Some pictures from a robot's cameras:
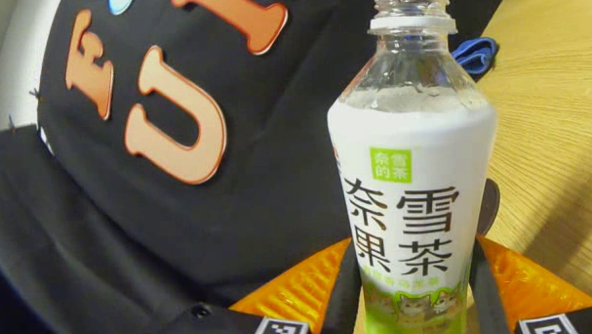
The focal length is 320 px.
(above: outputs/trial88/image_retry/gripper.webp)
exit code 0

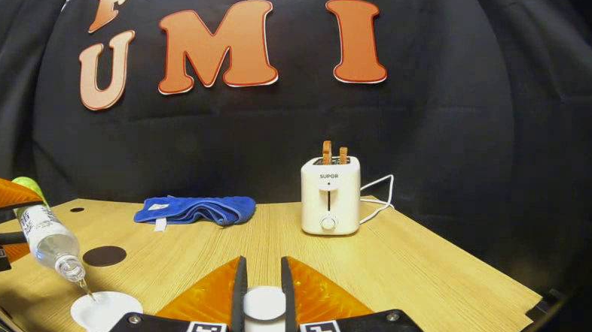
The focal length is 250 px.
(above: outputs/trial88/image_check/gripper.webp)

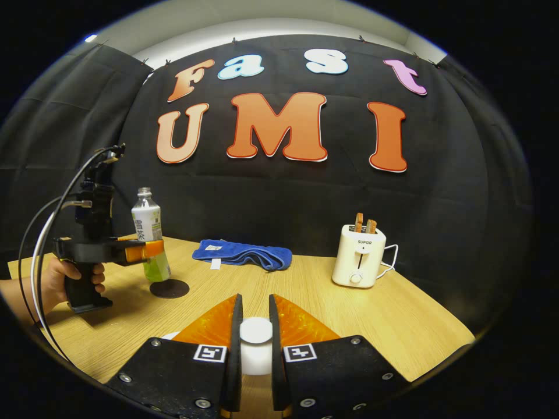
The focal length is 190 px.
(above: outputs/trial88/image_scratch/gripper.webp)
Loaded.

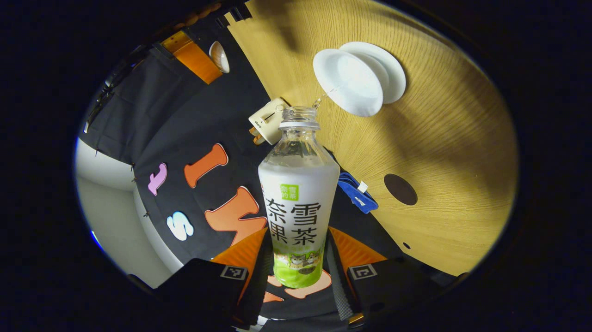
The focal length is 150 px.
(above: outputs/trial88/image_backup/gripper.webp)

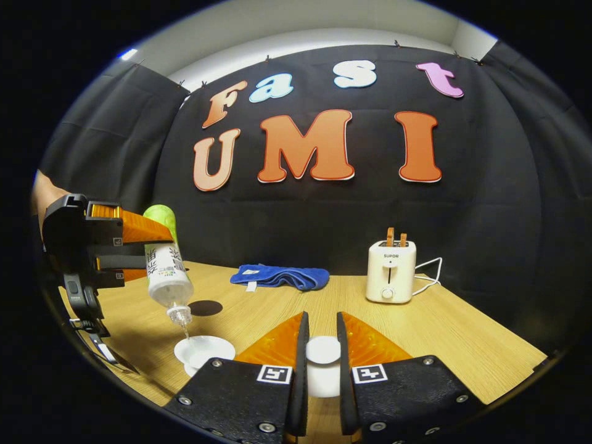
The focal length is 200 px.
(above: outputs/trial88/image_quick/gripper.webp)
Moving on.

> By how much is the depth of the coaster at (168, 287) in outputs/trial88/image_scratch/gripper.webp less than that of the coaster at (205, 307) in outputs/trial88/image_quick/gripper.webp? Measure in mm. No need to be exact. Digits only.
80
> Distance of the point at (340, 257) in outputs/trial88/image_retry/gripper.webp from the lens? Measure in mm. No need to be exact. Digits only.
133
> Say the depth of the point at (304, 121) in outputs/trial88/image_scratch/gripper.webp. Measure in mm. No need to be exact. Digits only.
622
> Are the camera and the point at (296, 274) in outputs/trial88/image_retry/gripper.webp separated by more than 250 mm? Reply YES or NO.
NO.
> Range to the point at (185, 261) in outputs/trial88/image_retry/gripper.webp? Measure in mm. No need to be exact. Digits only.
844
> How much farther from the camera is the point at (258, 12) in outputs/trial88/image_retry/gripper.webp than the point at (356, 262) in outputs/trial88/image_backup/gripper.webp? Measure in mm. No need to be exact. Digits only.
519
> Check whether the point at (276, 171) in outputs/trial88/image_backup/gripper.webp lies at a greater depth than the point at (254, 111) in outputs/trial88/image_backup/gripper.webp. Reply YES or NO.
NO.
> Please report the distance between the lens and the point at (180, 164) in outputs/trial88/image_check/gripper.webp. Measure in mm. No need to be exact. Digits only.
692
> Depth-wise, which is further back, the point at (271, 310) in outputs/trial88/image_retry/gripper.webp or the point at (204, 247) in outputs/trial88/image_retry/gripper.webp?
point at (204, 247) in outputs/trial88/image_retry/gripper.webp
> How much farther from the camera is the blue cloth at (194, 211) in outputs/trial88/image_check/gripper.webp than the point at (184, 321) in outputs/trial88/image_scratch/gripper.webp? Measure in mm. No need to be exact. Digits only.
350
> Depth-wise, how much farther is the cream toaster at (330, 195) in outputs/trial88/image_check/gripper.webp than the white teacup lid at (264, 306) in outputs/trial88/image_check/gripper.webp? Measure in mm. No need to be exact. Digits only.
363
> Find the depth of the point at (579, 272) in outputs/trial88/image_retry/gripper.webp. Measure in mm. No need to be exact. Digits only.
128
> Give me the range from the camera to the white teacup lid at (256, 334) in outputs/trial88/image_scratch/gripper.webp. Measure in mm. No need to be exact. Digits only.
91
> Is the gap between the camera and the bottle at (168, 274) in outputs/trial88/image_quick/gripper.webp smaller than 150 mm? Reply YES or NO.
NO.
